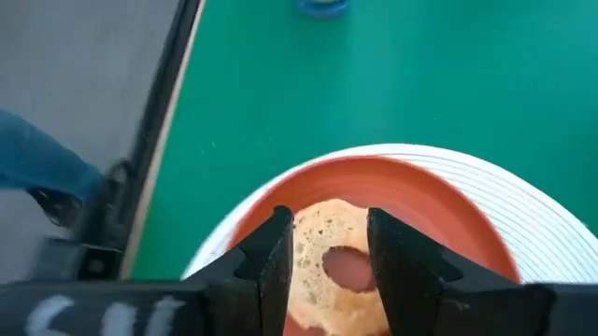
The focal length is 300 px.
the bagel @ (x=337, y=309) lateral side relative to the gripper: Right
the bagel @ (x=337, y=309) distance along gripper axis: 5 centimeters
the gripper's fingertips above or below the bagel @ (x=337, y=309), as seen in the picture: Above
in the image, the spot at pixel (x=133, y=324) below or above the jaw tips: Below
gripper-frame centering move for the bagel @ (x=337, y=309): Right by 1 centimeter; down by 9 centimeters
